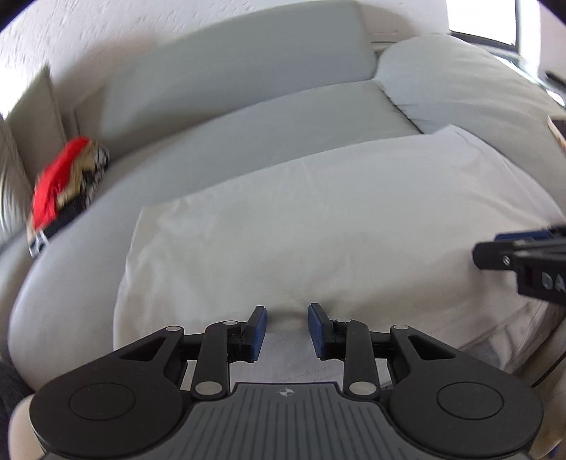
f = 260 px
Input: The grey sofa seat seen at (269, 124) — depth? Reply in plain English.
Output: Its depth is about 42.3 cm.
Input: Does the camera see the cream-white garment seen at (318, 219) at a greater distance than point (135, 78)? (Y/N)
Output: N
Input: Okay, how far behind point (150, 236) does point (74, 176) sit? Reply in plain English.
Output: Depth difference is 15.6 cm.
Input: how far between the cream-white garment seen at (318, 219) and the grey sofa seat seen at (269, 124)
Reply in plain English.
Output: Roughly 28.3 cm in a straight line.
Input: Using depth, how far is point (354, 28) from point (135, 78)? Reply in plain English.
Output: I'd say 58.2 cm.
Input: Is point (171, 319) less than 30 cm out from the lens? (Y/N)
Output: Y
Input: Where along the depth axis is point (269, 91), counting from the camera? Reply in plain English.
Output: About 53.8 cm.
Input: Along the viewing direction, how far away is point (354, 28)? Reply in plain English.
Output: 45.2 cm, roughly.
